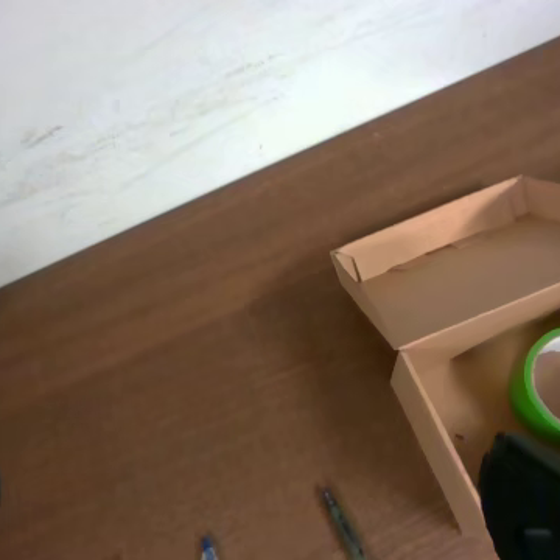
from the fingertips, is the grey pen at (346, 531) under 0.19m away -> no
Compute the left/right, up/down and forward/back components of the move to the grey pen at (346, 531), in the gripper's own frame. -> 0.085m right, 0.300m down, 0.215m forward
